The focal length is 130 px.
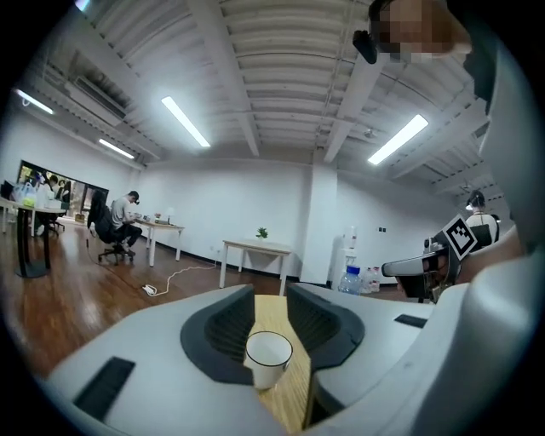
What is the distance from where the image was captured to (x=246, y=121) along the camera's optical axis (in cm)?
169.0

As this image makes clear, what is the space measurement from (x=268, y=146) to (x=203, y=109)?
1.465 metres

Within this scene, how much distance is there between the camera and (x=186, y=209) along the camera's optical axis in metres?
2.751

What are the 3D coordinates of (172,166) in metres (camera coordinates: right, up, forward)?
(-2.644, 1.368, 2.936)

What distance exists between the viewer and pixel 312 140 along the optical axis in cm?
223.8

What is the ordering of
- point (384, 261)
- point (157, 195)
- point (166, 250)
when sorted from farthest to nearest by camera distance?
point (157, 195), point (166, 250), point (384, 261)

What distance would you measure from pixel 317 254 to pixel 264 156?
2.225 metres

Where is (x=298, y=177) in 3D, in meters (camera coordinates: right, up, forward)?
(0.613, 0.799, 2.566)

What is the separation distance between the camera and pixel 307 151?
8.237ft

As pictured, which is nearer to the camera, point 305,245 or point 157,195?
point 305,245

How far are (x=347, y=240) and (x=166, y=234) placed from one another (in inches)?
158.31

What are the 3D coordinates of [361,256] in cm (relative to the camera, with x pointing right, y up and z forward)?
(188.8, -83.0, 223.5)

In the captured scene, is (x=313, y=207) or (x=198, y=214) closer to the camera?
(x=313, y=207)

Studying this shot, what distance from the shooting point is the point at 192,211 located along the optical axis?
273.2 centimetres

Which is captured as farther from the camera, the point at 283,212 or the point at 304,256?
the point at 283,212

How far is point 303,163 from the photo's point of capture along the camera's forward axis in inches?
98.18

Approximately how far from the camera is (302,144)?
2396 mm

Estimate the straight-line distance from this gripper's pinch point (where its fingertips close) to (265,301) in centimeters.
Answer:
42.3

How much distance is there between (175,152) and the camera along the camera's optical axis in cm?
294.5

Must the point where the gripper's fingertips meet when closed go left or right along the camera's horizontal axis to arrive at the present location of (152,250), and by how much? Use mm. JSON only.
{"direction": "left", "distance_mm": 1846}

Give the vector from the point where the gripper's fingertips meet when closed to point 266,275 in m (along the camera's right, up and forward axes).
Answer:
(-0.044, -1.120, 2.300)

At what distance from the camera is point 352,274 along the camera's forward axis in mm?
316

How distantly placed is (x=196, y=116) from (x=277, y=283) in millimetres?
3394

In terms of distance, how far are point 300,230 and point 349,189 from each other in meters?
1.363

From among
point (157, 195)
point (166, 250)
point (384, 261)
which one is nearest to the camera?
point (384, 261)

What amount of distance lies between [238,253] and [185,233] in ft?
4.544

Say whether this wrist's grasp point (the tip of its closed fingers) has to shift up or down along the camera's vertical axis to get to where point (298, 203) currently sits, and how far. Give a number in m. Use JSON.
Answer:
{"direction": "up", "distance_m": 0.297}
